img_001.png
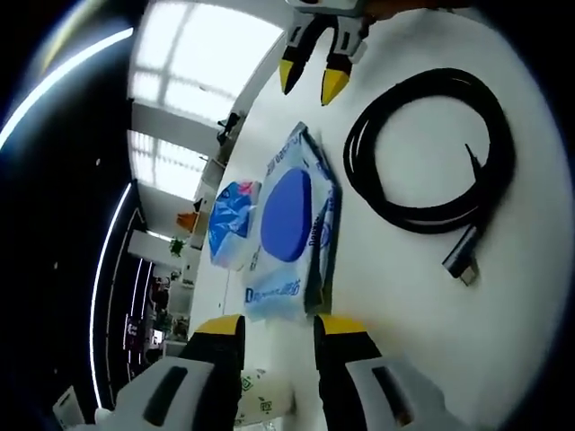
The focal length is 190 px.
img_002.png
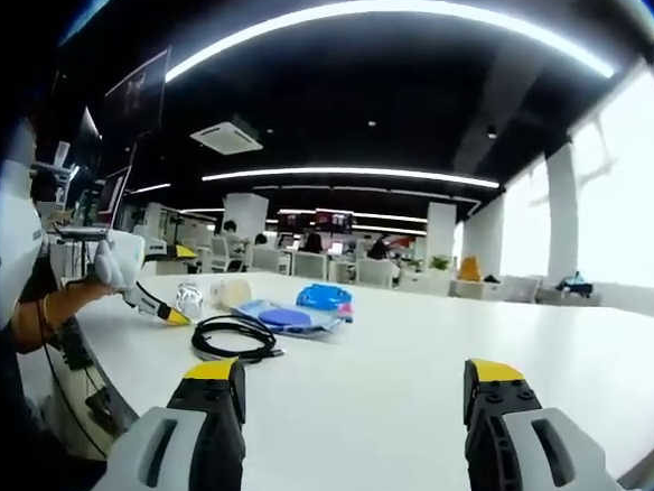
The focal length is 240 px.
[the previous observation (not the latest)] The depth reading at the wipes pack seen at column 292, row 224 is nineteen centimetres.
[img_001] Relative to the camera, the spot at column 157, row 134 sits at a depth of two hundred forty-seven centimetres.
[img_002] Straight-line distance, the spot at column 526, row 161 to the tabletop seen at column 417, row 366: four hundred forty-three centimetres.
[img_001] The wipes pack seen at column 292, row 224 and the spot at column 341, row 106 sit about seventeen centimetres from each other.
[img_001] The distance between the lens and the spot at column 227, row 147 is two hundred thirty-eight centimetres.
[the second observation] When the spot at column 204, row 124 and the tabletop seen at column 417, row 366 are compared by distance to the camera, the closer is the tabletop seen at column 417, row 366.
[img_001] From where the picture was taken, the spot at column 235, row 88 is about one hundred eighty-nine centimetres away.
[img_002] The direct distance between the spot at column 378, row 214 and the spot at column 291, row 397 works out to five hundred twenty-one centimetres.
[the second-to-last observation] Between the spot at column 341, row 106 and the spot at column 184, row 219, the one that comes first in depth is the spot at column 341, row 106.
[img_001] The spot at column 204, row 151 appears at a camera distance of two hundred eighty-six centimetres.
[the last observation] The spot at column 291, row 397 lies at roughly twenty centimetres from the camera.
